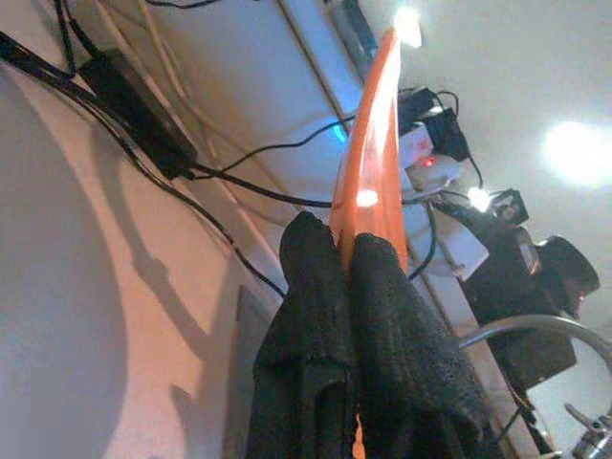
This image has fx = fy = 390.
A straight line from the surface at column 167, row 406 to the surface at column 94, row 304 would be 7.2cm long.
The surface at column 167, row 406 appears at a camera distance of 22.4cm.
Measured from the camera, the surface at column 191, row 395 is 24.9cm away.
